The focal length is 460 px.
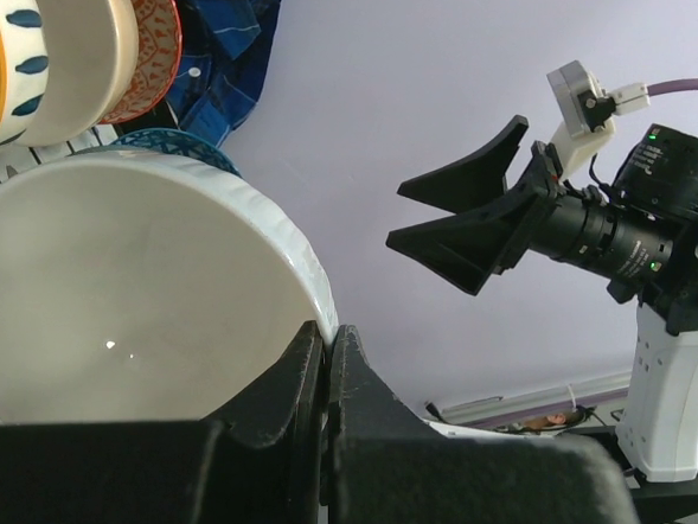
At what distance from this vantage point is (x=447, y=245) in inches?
13.59

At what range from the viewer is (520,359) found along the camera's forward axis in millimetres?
770

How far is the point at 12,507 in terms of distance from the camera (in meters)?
0.030

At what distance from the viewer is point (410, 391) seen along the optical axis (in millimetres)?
807

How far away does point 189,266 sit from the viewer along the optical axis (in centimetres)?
14.7

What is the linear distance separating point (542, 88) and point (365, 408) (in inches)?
24.81

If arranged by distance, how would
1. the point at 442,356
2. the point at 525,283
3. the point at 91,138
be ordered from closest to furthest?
1. the point at 91,138
2. the point at 525,283
3. the point at 442,356

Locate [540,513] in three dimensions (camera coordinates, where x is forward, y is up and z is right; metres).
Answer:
(0.029, -0.016, 0.012)

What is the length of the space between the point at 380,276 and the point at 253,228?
606 millimetres

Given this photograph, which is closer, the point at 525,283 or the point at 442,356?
the point at 525,283

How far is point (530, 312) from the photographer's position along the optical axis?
28.88 inches

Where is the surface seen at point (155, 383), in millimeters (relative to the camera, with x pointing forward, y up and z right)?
(163, -43, -68)

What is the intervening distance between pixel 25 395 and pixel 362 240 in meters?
0.573

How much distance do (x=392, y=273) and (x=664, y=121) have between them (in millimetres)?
427

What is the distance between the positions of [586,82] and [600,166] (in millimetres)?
404

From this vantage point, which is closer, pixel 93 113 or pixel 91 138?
pixel 93 113

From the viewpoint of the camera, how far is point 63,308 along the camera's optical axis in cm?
14.8

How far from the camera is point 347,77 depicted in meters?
0.605

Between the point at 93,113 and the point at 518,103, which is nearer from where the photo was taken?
the point at 93,113

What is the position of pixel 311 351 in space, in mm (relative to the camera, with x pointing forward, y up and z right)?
(115, -22, -9)

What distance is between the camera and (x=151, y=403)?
0.161 meters

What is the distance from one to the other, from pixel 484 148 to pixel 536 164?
7.7 centimetres

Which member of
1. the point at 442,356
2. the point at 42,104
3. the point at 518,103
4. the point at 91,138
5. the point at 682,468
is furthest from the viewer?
the point at 442,356
